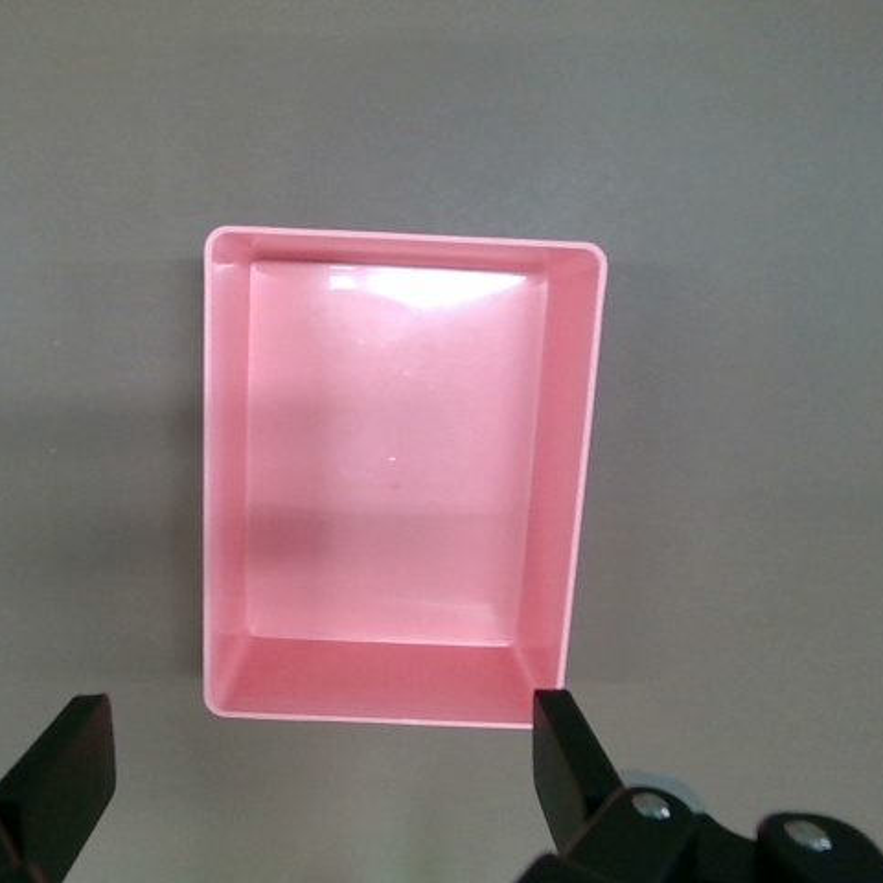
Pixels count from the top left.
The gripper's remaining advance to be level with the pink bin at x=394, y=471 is 38.7 cm.
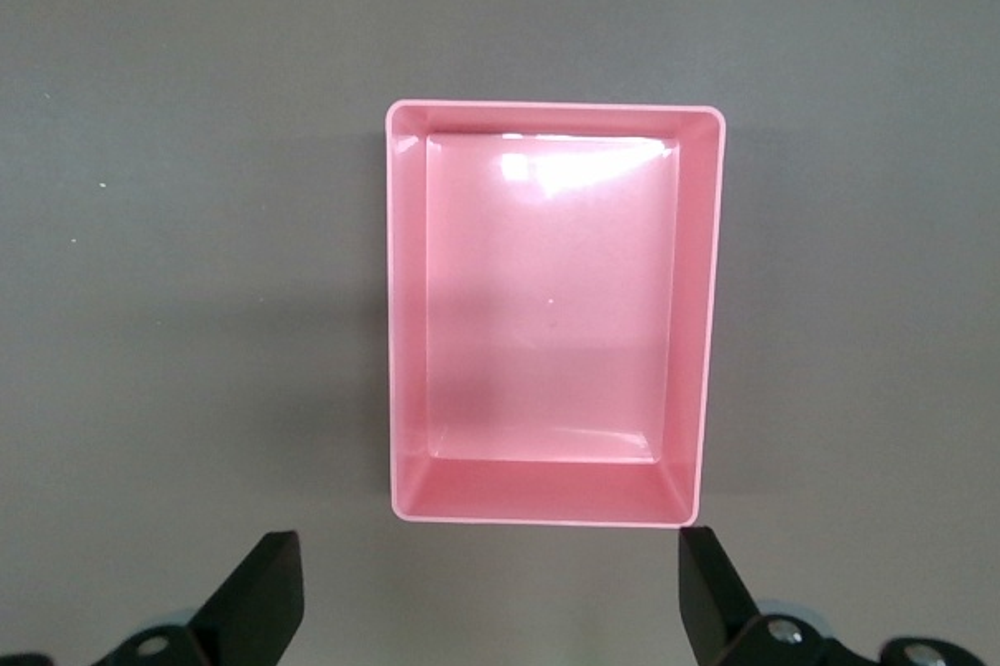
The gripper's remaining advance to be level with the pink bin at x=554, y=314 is 41.3 cm.
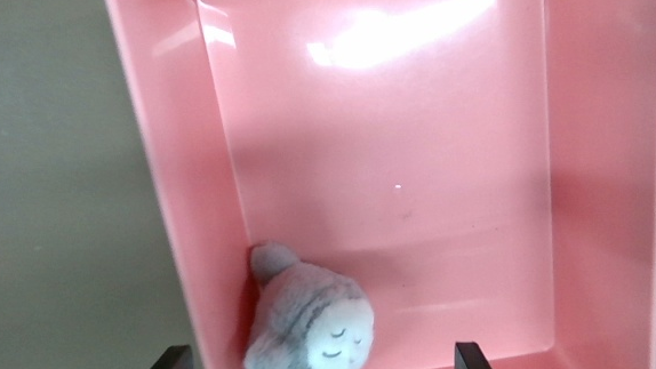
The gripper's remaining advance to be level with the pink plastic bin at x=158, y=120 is 6.0 cm.
